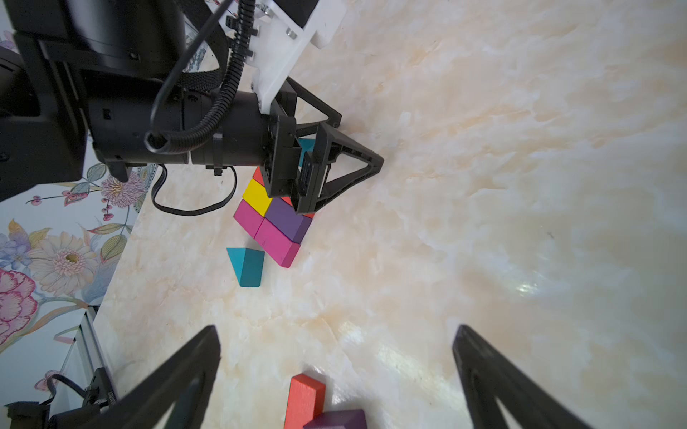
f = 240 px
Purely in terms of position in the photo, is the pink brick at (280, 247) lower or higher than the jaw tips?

higher

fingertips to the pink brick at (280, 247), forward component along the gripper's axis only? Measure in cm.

about 16.2 cm

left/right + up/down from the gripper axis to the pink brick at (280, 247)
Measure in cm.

6.5 cm to the left, 7.4 cm down

